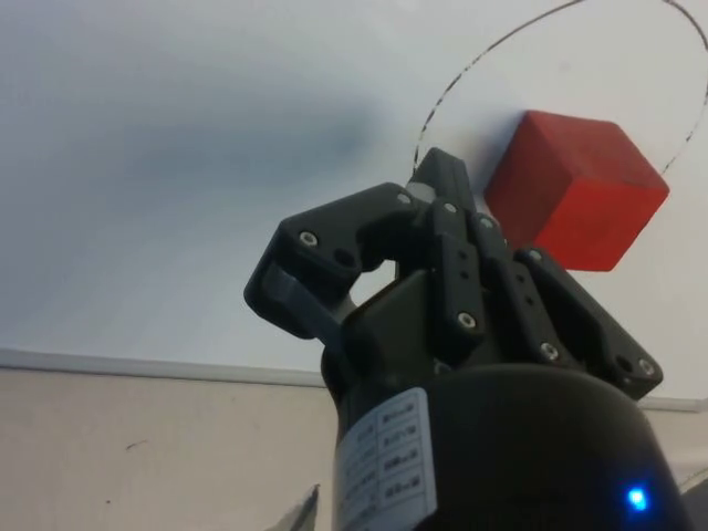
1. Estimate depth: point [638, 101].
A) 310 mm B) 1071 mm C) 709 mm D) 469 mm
A
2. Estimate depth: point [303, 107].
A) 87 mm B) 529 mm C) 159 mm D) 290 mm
D
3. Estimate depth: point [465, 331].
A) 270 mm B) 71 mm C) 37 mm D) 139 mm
D
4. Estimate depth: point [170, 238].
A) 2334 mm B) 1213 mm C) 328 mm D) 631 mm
C
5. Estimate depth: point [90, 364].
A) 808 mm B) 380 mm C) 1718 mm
B
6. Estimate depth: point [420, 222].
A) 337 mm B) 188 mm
B
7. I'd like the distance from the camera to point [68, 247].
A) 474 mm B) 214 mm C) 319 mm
C
